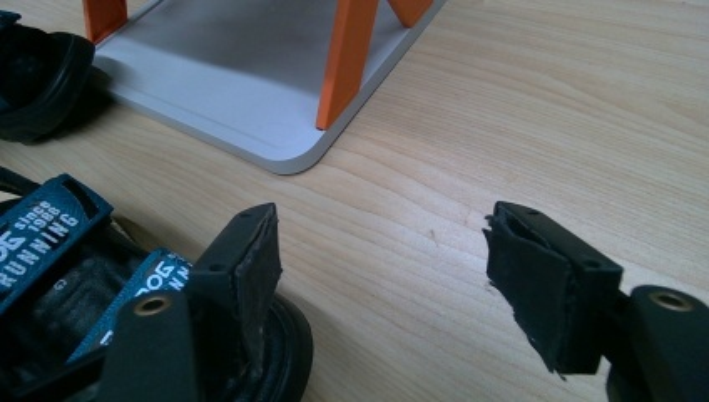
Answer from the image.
farther from viewpoint the white two-level rack @ (216, 82) vs point (539, 124): the white two-level rack @ (216, 82)
point (335, 151) camera distance: 0.22m
farther from camera (point (584, 211) vs point (512, 245)): point (584, 211)
distance from the white two-level rack @ (216, 82) to point (512, 245): 0.23m
point (694, 185) distance from lens: 0.17m
point (387, 247) range from camera: 0.18m
point (438, 225) range from camera: 0.18m
